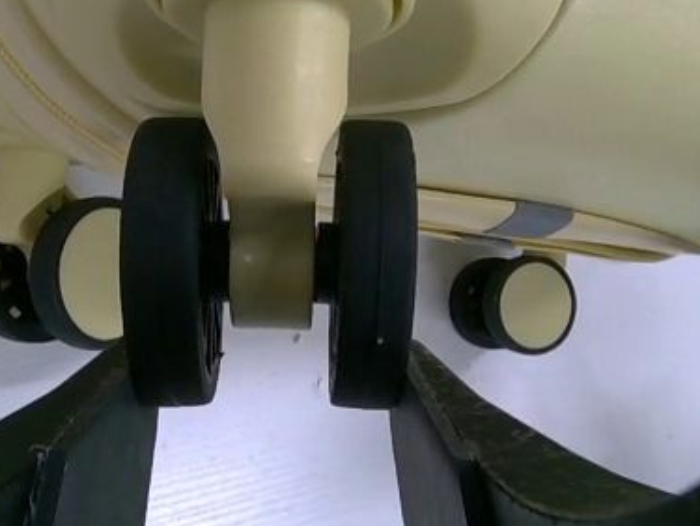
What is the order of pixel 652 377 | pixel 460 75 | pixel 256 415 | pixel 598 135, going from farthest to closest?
pixel 652 377 → pixel 256 415 → pixel 598 135 → pixel 460 75

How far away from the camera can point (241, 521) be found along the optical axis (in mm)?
341

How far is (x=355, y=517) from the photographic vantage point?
38.6 cm

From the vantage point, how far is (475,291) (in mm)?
416

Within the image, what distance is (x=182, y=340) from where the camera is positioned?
119 mm

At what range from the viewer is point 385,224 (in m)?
0.121

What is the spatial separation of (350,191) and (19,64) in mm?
88

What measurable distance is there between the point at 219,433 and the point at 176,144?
237 mm

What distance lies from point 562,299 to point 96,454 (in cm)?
35.5

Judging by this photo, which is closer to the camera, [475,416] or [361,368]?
[475,416]

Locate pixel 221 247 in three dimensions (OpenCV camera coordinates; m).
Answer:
(-0.023, -0.003, 0.128)

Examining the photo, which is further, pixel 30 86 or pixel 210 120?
pixel 30 86

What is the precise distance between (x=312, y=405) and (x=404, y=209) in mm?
262

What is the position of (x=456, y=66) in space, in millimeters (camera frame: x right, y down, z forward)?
(22, -42, 156)

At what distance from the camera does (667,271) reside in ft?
1.927

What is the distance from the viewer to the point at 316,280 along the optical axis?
12.7 centimetres

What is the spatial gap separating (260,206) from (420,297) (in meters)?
0.302

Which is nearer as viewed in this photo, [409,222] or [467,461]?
[467,461]

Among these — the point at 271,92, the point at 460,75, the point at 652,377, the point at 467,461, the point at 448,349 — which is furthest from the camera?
the point at 652,377

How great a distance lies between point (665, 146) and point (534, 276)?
20.1 centimetres

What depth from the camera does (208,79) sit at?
119 millimetres

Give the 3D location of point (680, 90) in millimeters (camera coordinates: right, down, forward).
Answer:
(80, -42, 182)

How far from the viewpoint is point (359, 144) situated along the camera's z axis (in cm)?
12.6
